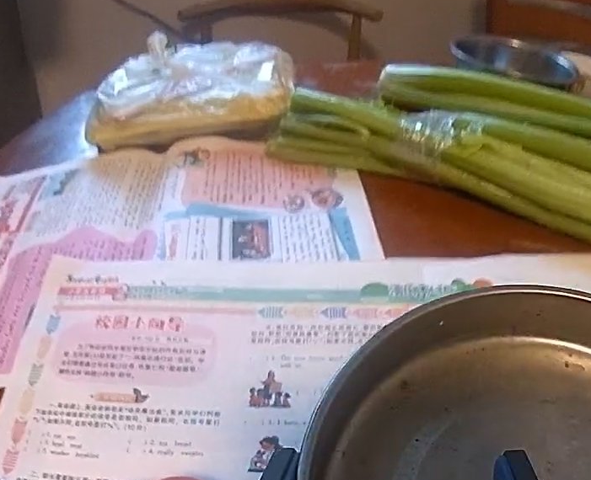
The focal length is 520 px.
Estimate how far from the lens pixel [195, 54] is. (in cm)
54.4 cm.

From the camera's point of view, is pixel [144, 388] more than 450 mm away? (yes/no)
No.

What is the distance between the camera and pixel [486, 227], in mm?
404 mm.

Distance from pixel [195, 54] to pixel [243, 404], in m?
0.405 m.

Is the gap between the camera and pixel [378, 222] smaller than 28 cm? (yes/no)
No.

